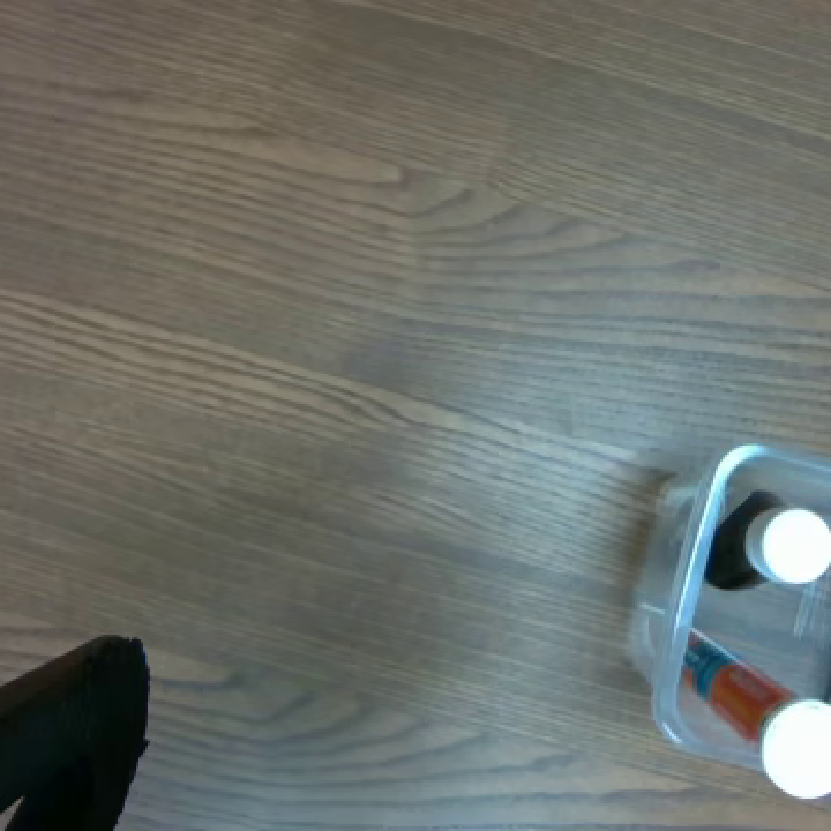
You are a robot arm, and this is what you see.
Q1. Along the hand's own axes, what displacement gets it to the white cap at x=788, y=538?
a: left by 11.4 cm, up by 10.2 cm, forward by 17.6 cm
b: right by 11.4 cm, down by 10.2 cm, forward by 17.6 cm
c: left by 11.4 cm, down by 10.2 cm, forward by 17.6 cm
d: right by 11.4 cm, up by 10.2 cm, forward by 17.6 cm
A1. b

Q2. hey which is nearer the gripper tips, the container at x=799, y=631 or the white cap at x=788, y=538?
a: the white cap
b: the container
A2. a

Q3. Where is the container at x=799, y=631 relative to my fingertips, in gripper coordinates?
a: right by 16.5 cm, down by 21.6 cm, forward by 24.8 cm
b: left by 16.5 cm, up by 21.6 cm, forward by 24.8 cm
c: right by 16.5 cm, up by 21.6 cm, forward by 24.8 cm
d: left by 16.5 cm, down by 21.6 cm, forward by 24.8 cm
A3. a

